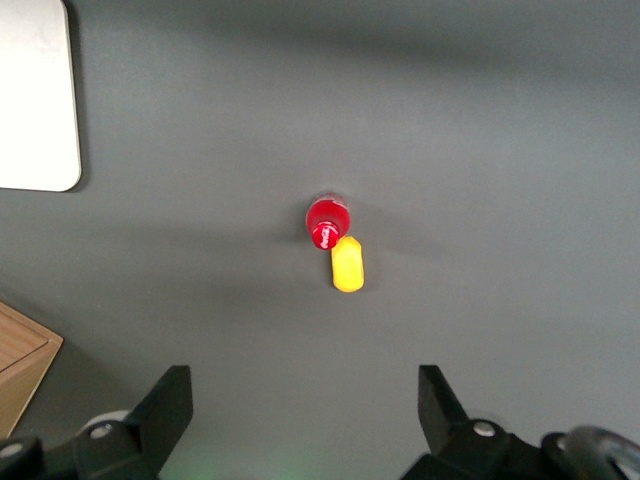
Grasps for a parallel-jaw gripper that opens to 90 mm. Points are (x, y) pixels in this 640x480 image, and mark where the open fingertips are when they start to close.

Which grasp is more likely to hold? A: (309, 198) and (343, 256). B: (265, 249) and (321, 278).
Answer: A

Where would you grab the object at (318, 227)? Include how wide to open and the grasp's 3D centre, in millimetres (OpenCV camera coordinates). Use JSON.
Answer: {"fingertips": [[301, 218], [350, 223]], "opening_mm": 51, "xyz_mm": [1, -20, 401]}

